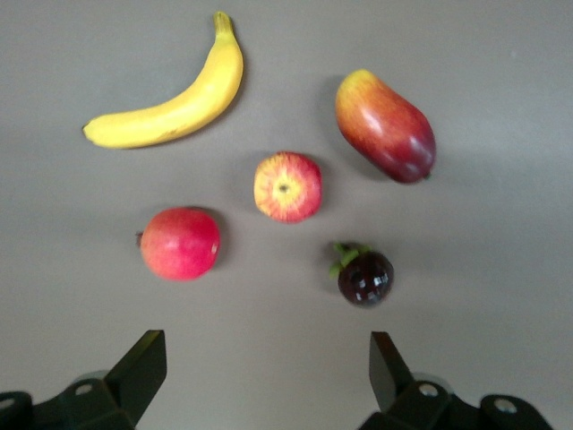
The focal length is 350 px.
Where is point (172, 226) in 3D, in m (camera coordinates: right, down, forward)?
(-0.114, 0.007, 0.336)

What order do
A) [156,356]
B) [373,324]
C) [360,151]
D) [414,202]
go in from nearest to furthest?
[156,356]
[360,151]
[414,202]
[373,324]

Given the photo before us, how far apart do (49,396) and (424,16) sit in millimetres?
649

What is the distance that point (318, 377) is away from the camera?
1.429ft

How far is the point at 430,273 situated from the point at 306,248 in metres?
0.145

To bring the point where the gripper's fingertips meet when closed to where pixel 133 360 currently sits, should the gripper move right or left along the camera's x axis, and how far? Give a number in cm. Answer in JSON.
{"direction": "left", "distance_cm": 4.5}

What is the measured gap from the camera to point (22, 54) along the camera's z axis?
0.370 m

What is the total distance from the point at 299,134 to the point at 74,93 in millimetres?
250

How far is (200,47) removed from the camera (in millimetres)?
359

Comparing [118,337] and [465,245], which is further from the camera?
[118,337]

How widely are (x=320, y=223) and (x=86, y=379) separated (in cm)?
30.2

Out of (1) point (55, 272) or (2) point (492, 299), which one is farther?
(1) point (55, 272)

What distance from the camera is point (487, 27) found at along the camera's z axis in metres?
0.339

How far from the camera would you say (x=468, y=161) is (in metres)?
0.367

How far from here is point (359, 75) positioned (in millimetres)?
319

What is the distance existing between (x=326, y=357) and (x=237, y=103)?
317mm

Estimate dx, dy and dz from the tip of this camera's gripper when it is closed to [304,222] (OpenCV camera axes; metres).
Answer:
(0.028, -0.058, 0.228)

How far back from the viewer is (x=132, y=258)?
1.361 feet

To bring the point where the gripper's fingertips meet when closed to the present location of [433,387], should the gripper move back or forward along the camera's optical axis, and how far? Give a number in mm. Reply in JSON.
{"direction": "back", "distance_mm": 59}

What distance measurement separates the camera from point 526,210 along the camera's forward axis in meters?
0.375

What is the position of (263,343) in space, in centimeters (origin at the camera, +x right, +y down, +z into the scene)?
(-3.2, 15.4, 42.9)

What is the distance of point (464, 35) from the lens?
342 millimetres

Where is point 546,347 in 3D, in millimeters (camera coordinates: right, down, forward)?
(305, 152, 408)

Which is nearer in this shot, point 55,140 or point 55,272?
point 55,140

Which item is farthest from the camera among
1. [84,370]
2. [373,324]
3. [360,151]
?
[84,370]

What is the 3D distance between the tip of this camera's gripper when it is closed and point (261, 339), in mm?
279

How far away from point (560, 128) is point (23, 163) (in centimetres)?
58.8
